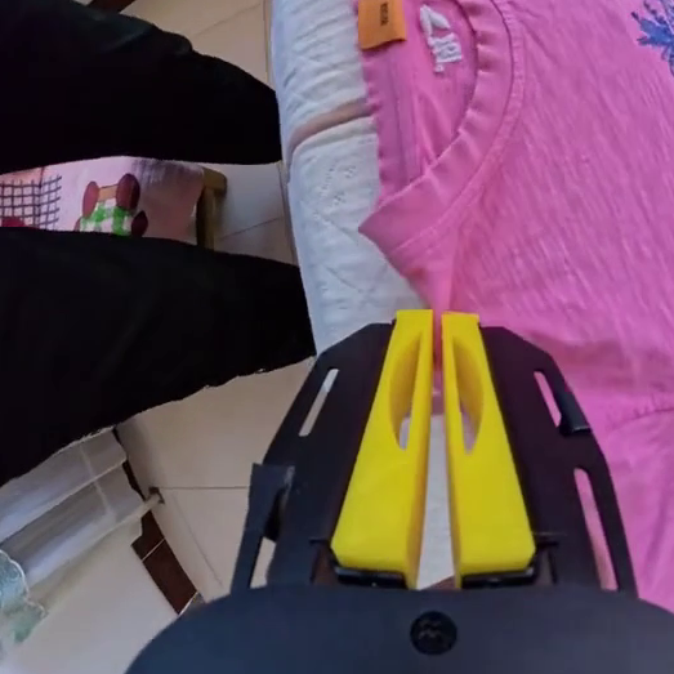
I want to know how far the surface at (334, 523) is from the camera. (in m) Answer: 0.065
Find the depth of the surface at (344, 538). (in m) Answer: 0.063
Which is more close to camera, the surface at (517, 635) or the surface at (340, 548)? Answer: surface at (517, 635)
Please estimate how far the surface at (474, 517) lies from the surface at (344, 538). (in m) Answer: 0.026
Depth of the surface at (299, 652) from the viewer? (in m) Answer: 0.042
